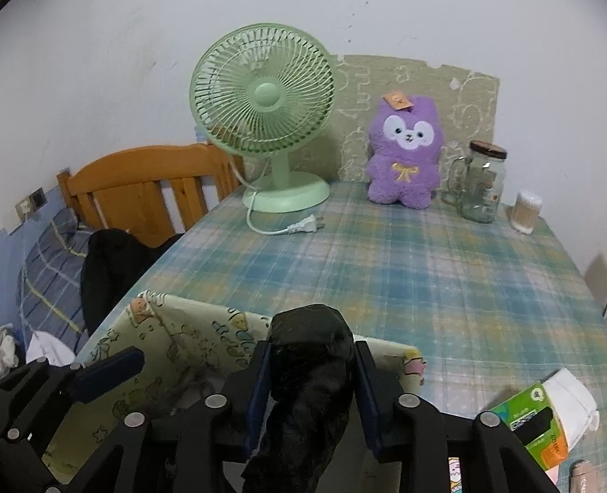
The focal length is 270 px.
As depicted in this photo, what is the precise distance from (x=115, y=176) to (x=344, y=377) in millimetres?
956

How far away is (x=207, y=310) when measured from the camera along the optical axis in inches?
6.35

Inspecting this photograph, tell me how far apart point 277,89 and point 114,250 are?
63.7 centimetres

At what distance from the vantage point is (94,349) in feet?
0.438

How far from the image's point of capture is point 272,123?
0.366 m

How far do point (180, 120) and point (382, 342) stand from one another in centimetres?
70.5

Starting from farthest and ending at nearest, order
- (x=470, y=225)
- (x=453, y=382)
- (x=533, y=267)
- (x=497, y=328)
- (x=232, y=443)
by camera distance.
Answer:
1. (x=470, y=225)
2. (x=533, y=267)
3. (x=497, y=328)
4. (x=453, y=382)
5. (x=232, y=443)

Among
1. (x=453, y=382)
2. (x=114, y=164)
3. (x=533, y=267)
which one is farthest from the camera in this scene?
(x=114, y=164)

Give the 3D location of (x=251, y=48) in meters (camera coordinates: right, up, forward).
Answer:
(-0.073, 0.278, 0.304)

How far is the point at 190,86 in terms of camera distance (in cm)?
32.1

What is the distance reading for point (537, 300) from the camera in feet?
0.853

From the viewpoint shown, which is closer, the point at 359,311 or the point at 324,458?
the point at 324,458

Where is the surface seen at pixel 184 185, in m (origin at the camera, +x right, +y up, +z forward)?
(-0.324, 0.175, 0.690)

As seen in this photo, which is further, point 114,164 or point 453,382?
point 114,164

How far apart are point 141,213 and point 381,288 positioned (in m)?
0.816

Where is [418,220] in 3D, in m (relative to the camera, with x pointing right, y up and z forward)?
(0.192, 0.047, 0.434)

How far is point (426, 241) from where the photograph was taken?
38.0 centimetres

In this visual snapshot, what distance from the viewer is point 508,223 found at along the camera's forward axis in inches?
16.71

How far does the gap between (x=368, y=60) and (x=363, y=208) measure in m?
0.304

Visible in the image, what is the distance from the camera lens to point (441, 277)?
12.38 inches

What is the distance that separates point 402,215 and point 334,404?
16.23 inches

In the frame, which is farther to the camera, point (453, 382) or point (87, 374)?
point (453, 382)

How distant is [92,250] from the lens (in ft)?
1.993
